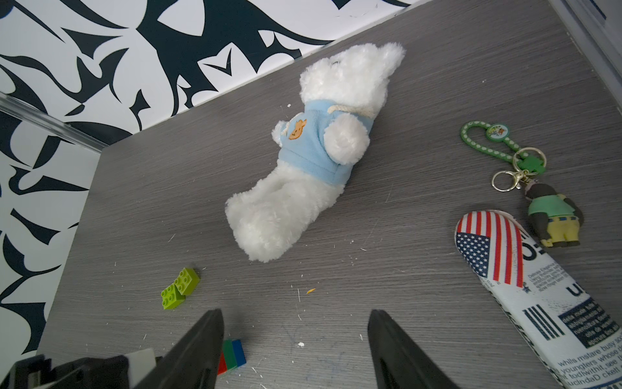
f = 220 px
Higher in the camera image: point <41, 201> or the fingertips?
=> Point <41, 201>
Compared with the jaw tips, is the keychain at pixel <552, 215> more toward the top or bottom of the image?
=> Top
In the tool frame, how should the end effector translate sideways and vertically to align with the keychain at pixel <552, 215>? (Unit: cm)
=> 24.8 cm to the right; 2.4 cm down
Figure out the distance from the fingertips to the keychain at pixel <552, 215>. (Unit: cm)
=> 27.8 cm
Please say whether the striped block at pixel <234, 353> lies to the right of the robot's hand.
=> No
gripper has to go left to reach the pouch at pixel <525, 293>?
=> No
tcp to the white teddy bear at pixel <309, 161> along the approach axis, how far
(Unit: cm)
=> 19.9 cm
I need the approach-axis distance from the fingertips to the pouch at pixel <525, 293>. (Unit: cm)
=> 7.9 cm
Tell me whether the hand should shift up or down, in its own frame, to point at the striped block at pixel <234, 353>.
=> Down
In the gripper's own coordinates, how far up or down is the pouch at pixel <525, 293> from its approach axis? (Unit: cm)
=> 7.3 cm down
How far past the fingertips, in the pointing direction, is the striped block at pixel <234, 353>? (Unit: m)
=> 0.123 m
